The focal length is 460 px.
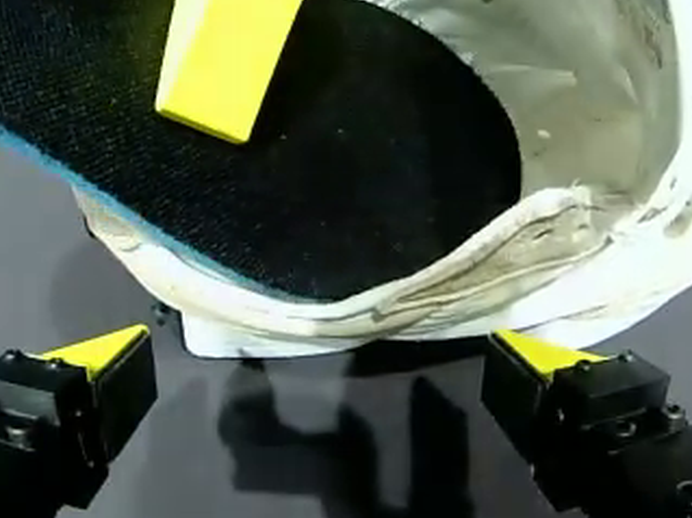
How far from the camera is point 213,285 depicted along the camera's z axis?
111mm

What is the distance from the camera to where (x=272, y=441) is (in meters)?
0.179

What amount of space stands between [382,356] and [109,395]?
0.399ft

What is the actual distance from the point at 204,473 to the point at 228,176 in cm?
14.5

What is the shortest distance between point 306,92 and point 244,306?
0.055 meters

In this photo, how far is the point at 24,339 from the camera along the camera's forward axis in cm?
19.4

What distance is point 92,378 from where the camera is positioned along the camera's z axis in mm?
76

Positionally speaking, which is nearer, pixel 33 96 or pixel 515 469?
pixel 33 96

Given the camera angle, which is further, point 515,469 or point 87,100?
point 515,469

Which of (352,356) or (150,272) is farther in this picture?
(352,356)

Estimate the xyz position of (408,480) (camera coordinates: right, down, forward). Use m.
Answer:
(0.025, 0.091, 0.171)

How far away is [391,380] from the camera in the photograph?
183mm

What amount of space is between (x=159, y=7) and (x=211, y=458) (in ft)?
0.558

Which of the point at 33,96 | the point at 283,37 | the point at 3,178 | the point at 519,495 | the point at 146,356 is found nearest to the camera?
the point at 33,96

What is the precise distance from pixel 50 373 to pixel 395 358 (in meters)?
0.140

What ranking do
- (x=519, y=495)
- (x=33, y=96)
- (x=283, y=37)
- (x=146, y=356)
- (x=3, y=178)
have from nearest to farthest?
(x=33, y=96) < (x=283, y=37) < (x=146, y=356) < (x=519, y=495) < (x=3, y=178)

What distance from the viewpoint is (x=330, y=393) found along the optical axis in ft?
0.600

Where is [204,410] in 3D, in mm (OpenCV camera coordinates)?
(-59, 67, 183)

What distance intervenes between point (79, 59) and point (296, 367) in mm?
150

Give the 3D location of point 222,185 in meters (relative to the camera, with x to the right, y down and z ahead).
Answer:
(-0.024, -0.014, 0.085)

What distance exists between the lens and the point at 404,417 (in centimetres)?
17.9

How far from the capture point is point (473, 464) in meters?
0.171

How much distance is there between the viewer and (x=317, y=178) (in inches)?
4.02
